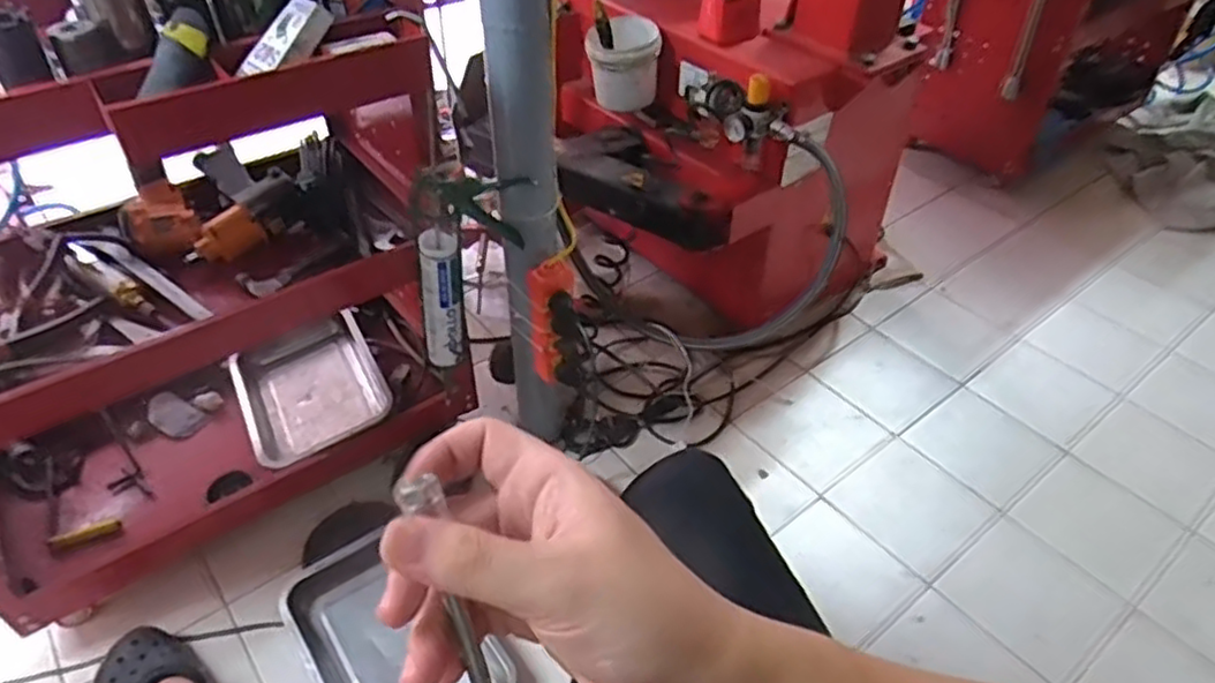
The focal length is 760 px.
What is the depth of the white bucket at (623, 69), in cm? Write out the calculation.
Endpoints: (623, 14), (623, 112)
True size ≈ 17.1 cm
Size in the image = 112 - 14 = 98 px
Depth = focal length × true size / size in the image = 760 × 17.1 / 98 = 132.6 cm
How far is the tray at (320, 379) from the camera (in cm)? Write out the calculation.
Endpoints: (243, 421), (379, 365)
True size ≈ 24.1 cm
Size in the image = √((379 - 243)² + (421 - 365)²) = 147 px
Depth = focal length × true size / size in the image = 760 × 24.1 / 147 = 124.6 cm
